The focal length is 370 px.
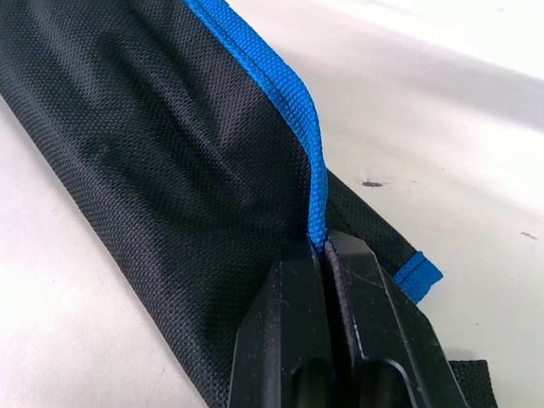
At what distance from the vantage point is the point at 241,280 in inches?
3.41

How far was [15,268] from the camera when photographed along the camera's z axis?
102mm

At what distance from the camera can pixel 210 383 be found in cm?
7.7

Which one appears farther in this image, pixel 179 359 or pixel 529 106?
pixel 529 106

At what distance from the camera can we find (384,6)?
0.731 feet

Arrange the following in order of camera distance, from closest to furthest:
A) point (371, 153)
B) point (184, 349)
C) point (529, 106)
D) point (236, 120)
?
point (184, 349) < point (236, 120) < point (371, 153) < point (529, 106)

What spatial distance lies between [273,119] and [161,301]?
0.182ft

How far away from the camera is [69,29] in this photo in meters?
0.118

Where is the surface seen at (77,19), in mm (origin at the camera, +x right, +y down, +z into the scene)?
(-62, -59, 119)

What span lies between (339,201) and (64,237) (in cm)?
8.1

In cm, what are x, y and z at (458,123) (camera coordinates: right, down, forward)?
(8.3, -3.6, 16.3)

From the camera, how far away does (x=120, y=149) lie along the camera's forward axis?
3.95 inches

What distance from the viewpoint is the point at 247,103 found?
0.105 m

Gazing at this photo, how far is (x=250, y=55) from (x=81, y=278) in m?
0.078

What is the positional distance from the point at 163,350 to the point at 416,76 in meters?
0.163

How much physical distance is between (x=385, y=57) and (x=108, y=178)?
0.148 meters

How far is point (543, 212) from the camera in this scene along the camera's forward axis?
136 mm

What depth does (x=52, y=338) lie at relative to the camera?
9.3 cm

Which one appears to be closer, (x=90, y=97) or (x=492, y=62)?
(x=90, y=97)

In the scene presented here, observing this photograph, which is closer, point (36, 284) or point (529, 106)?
point (36, 284)

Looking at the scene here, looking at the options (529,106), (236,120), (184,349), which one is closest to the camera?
(184,349)

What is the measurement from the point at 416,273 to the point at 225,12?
94 mm

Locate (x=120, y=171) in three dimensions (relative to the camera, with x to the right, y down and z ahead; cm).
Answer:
(-3.9, -0.8, 9.7)
